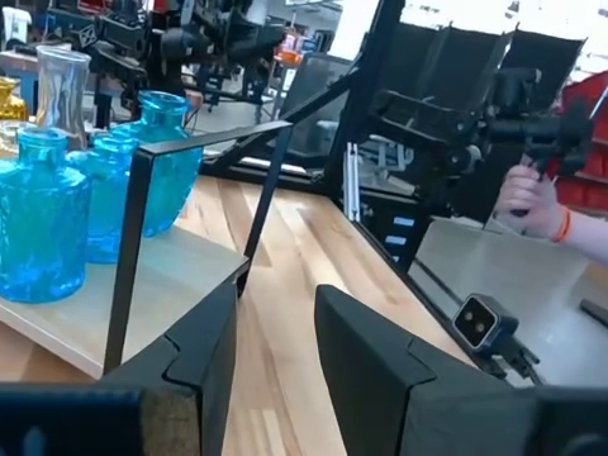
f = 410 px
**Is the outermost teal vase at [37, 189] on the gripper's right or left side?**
left

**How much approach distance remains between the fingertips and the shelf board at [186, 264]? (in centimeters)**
about 23.6cm

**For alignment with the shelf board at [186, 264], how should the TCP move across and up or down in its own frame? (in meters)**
0.062m to the left / 0.096m down

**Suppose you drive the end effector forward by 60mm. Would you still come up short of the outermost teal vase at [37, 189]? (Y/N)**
Y

